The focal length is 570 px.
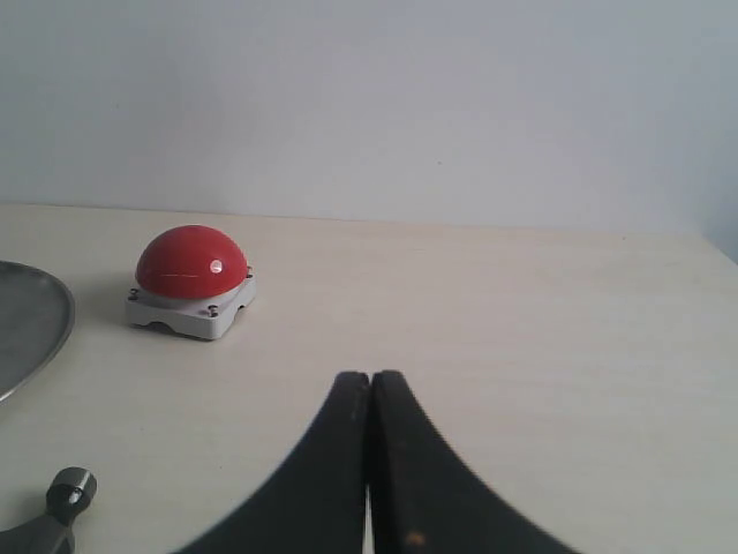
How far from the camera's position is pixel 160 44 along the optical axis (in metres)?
0.599

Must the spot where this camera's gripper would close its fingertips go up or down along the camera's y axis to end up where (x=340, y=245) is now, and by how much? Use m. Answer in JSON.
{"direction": "up", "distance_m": 0.045}

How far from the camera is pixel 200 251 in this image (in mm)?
462

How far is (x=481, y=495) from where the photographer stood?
74 mm

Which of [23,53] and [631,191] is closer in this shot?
[23,53]

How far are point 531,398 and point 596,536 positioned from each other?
113 mm

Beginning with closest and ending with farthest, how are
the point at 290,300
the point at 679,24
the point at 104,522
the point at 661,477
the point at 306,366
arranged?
the point at 104,522, the point at 661,477, the point at 306,366, the point at 290,300, the point at 679,24

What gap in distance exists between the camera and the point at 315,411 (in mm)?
401

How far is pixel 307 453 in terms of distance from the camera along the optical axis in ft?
0.277

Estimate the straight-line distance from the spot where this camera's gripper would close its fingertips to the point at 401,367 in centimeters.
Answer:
33.7

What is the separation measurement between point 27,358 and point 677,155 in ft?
2.214

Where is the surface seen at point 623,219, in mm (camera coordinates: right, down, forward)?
(311, -43, 695)

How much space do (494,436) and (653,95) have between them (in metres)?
0.434

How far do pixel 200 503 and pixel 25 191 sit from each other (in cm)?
52.2

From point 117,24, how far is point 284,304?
341 mm

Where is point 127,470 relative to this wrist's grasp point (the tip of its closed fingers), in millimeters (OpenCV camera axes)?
(-148, 98, 231)

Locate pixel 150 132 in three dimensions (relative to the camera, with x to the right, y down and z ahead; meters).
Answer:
(-0.245, -0.139, 0.647)

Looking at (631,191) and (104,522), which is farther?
(631,191)

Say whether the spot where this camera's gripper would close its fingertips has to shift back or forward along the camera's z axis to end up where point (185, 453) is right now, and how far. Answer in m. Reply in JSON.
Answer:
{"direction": "forward", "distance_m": 0.245}

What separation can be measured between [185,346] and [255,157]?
27.4 cm

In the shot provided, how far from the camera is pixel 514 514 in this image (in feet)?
0.230

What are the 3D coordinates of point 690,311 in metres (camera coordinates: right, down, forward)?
(0.312, 0.054, 0.553)

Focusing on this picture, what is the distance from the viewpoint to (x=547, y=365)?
465 millimetres

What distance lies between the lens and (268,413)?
1.307ft

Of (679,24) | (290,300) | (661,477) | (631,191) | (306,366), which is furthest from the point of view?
(631,191)

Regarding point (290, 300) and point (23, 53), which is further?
point (23, 53)

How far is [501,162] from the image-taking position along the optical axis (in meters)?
0.658
